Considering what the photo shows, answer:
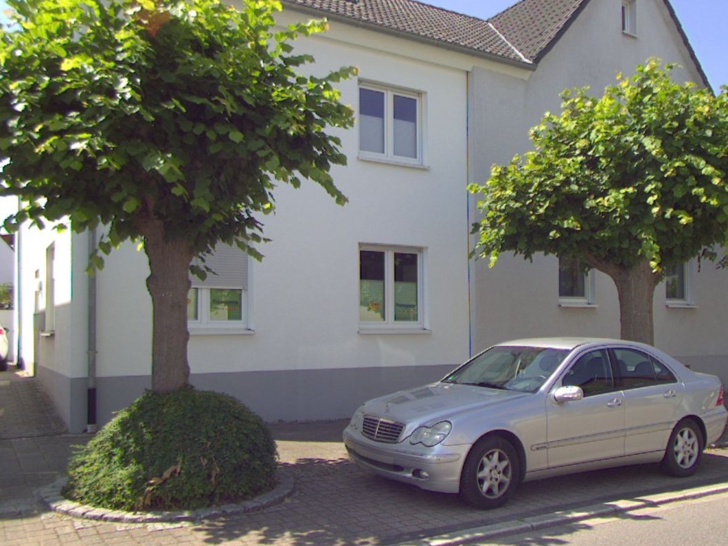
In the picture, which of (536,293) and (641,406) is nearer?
(641,406)

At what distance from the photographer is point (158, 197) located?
6047mm

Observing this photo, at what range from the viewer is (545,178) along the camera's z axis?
9.39 metres

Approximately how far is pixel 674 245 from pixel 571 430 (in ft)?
16.4

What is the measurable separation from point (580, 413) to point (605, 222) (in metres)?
4.05

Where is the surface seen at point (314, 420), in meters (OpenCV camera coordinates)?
(-0.76, 2.16, 10.17)

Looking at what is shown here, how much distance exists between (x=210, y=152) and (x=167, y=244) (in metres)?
0.94

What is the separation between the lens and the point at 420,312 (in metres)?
12.1

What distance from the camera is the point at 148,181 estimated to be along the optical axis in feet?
19.3

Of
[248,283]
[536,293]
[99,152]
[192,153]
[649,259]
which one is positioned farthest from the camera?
[536,293]

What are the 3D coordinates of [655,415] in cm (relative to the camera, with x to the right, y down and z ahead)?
(297, 140, 688)

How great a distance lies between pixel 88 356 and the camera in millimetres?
8956

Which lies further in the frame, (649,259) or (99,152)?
(649,259)

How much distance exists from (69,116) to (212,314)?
4.98 m

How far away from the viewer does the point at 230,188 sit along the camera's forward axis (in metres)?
7.23

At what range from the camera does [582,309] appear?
14.0 metres

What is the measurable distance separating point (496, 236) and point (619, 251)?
5.70ft

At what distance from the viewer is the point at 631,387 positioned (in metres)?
6.85

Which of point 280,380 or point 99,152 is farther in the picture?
point 280,380

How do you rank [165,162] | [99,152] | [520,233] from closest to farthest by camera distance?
[165,162] < [99,152] < [520,233]

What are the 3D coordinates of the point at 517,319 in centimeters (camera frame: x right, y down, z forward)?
(295, 87, 1300)

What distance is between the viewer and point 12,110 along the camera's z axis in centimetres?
575

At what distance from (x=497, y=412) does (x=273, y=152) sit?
2.90 meters
